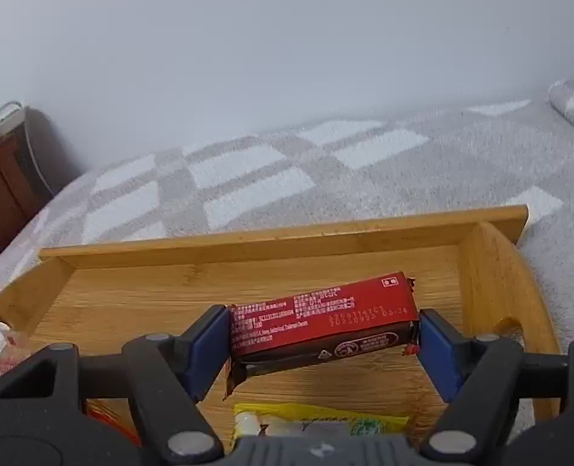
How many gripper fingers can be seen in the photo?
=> There are two gripper fingers.
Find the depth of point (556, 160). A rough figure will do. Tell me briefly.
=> Approximately 12 inches.
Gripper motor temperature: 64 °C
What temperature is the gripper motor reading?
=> The gripper motor is reading 64 °C.
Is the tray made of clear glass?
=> No, the tray looks like it is made of wood.
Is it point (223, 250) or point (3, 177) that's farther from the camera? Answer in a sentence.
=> Point (3, 177) is deeper.
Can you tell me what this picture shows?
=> A black gripper with bluish pads holds a red and dark brown packaged snack above a wooden tray containing a yellow packet, with a grey and white checked fabric behind it.
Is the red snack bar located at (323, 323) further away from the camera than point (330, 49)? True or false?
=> False
